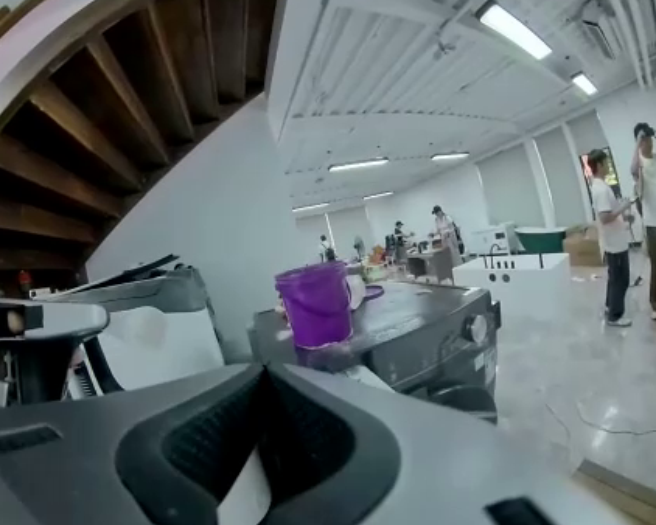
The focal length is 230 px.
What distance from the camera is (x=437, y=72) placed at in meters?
2.133

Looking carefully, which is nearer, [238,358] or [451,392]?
[451,392]

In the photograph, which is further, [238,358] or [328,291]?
[238,358]

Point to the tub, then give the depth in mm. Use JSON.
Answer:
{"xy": [317, 303], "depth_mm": 480}

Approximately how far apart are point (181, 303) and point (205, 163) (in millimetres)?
1487

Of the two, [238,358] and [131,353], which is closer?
[131,353]

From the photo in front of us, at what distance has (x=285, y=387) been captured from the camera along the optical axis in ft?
0.299

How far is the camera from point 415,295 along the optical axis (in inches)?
28.55

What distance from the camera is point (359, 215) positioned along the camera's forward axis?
4.918 metres

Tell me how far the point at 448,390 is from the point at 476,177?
580.3 cm

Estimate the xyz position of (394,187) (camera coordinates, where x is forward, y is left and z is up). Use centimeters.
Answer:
(473.4, -138.3, 151.4)

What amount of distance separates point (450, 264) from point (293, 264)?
11.204 feet

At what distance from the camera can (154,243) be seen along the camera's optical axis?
55.56 inches

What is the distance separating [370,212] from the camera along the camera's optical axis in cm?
494.8

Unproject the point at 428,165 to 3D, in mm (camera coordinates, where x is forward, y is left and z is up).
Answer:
(4734, -2174, 1993)

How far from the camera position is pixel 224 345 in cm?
165.4

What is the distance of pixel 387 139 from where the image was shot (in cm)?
367.7

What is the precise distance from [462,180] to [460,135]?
3.940 feet
